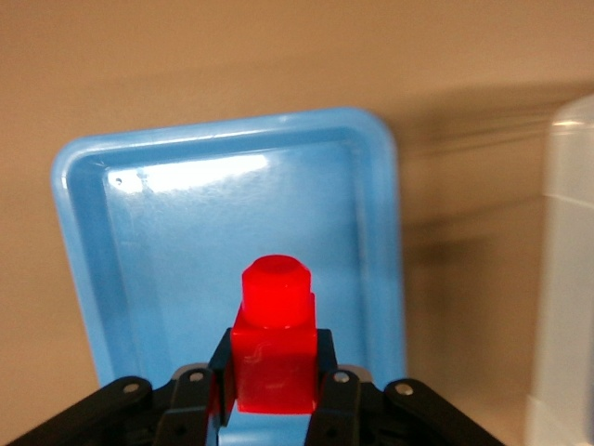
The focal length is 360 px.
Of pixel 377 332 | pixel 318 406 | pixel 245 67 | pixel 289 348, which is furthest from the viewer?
pixel 377 332

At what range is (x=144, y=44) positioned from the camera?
0.28m

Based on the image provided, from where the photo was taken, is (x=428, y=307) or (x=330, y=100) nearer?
(x=330, y=100)

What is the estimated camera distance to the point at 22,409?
1.157ft

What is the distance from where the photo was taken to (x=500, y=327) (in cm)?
32.2

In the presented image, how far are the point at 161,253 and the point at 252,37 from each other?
0.630ft

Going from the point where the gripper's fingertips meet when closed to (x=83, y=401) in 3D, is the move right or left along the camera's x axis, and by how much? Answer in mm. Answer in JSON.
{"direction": "left", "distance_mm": 53}

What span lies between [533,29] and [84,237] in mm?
384

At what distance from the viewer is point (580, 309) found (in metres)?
0.29

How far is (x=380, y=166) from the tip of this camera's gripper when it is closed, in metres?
0.17

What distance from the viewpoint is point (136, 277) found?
1.046ft

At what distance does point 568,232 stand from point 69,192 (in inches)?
15.70

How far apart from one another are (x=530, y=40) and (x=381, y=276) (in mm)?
211

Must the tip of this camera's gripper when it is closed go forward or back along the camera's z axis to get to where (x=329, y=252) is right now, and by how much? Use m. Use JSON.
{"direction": "forward", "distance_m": 0.146}

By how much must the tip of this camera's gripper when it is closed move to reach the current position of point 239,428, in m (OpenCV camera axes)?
(-0.049, 0.136, 0.187)

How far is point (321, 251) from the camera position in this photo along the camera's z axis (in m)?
0.31

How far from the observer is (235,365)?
0.14 m

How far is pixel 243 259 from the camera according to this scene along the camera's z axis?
31.4 centimetres

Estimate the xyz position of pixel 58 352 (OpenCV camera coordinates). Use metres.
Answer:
(-0.230, 0.119, 0.338)

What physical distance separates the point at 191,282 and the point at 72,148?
0.14 metres

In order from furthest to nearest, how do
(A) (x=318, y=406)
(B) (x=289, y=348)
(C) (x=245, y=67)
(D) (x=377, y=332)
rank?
1. (D) (x=377, y=332)
2. (C) (x=245, y=67)
3. (B) (x=289, y=348)
4. (A) (x=318, y=406)

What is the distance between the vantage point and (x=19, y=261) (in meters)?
0.32

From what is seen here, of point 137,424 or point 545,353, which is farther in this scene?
point 545,353

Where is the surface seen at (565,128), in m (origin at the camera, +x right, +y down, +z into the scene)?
(0.206, -0.076, 0.277)

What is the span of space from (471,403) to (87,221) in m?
0.38

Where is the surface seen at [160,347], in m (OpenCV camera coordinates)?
(-0.130, 0.112, 0.333)
